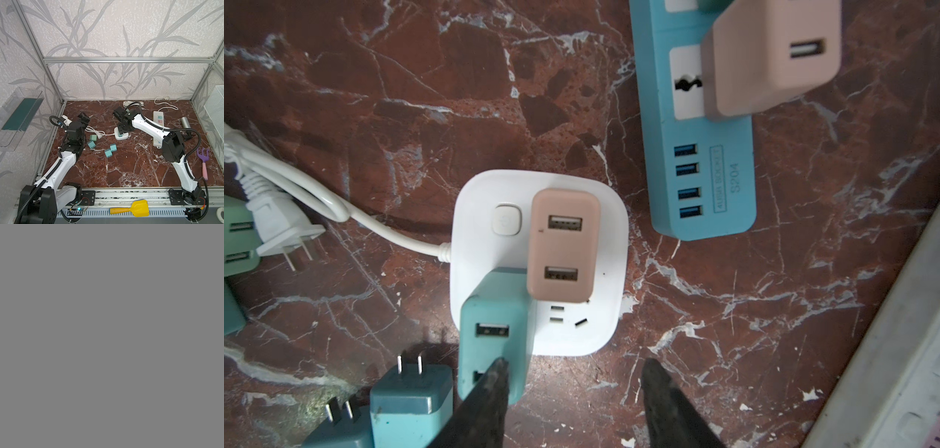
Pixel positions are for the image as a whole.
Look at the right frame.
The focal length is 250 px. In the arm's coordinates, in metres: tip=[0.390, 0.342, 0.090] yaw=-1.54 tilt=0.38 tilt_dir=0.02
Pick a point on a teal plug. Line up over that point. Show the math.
Teal plug: pixel (495, 311)
Where the gripper would land: (569, 309)
Offset right in the picture ≈ -0.029 m
Offset up in the picture ≈ 0.018 m
Picture right, in the arm's axes = (cos(yaw), sin(yaw)) = (cos(-1.54), sin(-1.54)) = (0.031, -1.000)
Picture up, in the arm's axes = (-sin(yaw), cos(yaw)) = (1.000, 0.031)
Move = offset right × picture right + offset up × picture up = -0.029 × (0.031, -1.000) + 0.018 × (1.000, 0.031) = (0.017, 0.030) m
New position = tip + move = (0.390, 0.342) + (0.017, 0.030) = (0.407, 0.372) m
Distance to move = √(0.017² + 0.030²) = 0.034 m
Already lined up (within 0.02 m)? 0.034 ≥ 0.02, so no
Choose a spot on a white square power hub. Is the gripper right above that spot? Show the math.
White square power hub: pixel (610, 249)
Where the gripper would land: (569, 309)
Offset right in the picture ≈ 0.024 m
Offset up in the picture ≈ 0.033 m
Picture right, in the arm's axes = (cos(yaw), sin(yaw)) = (cos(-1.54), sin(-1.54)) = (0.031, -1.000)
Picture up, in the arm's axes = (-sin(yaw), cos(yaw)) = (1.000, 0.031)
Move = offset right × picture right + offset up × picture up = 0.024 × (0.031, -1.000) + 0.033 × (1.000, 0.031) = (0.034, -0.023) m
New position = tip + move = (0.390, 0.342) + (0.034, -0.023) = (0.424, 0.319) m
Distance to move = √(0.034² + (-0.023)²) = 0.041 m
Lined up (within 0.02 m)? 0.041 ≥ 0.02, so no
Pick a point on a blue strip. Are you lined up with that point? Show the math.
Blue strip: pixel (700, 155)
Where the gripper would land: (569, 309)
Offset right in the picture ≈ 0.071 m
Offset up in the picture ≈ 0.082 m
Picture right, in the arm's axes = (cos(yaw), sin(yaw)) = (cos(-1.54), sin(-1.54)) = (0.031, -1.000)
Picture up, in the arm's axes = (-sin(yaw), cos(yaw)) = (1.000, 0.031)
Move = offset right × picture right + offset up × picture up = 0.071 × (0.031, -1.000) + 0.082 × (1.000, 0.031) = (0.084, -0.068) m
New position = tip + move = (0.390, 0.342) + (0.084, -0.068) = (0.474, 0.274) m
Distance to move = √(0.084² + (-0.068)²) = 0.108 m
Lined up (within 0.02 m)? 0.108 ≥ 0.02, so no
